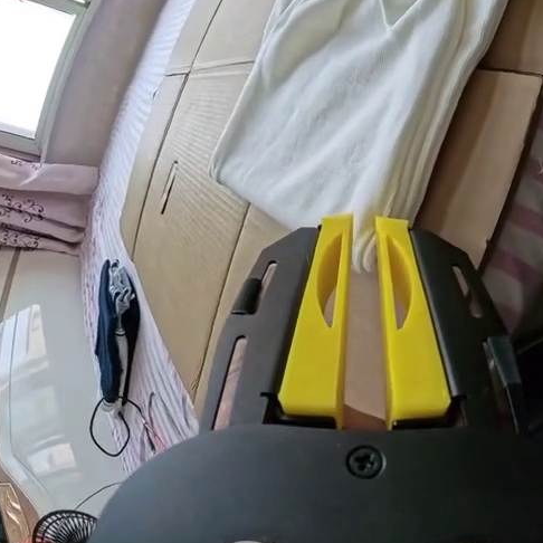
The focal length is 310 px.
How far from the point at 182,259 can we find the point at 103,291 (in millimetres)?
543

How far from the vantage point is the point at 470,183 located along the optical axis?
205 millimetres

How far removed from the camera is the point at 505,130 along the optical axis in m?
0.18

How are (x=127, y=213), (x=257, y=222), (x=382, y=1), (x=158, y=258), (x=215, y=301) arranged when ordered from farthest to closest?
(x=127, y=213) > (x=158, y=258) > (x=215, y=301) > (x=257, y=222) > (x=382, y=1)

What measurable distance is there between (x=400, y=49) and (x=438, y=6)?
0.188ft

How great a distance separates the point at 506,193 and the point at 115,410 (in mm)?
1299

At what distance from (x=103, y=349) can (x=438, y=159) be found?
1.16 metres

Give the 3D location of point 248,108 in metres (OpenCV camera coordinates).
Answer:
(-0.041, -0.225, 0.410)

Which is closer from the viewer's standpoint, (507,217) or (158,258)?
(507,217)

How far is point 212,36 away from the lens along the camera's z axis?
69.4 cm

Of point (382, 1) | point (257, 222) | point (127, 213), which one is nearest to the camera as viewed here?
point (382, 1)

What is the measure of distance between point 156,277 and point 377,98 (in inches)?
26.33

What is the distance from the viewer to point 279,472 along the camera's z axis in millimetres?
54

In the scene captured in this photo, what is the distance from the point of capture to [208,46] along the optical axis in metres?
0.70

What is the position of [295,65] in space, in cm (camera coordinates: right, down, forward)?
(1.9, -26.2, 34.9)

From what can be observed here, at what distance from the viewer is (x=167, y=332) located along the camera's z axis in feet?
2.27

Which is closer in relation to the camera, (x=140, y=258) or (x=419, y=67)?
(x=419, y=67)

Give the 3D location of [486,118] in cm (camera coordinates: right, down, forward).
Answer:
(16.7, -12.0, 18.9)

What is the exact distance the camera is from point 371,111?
0.26m

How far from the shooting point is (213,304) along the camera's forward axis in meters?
0.51

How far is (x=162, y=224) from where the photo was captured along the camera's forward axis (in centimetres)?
76.6

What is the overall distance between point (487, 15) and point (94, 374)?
1755 mm

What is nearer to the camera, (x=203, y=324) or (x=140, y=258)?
(x=203, y=324)
